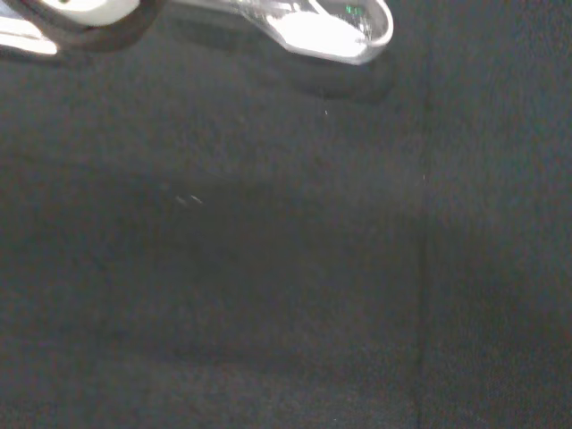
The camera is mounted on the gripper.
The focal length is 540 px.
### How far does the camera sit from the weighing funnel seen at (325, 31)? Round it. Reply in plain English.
27 centimeters, roughly.

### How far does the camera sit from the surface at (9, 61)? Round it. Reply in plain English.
25 centimeters, roughly.

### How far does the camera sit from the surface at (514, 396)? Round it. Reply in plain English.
21 centimeters, roughly.

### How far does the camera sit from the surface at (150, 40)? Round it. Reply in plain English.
26 centimeters, roughly.

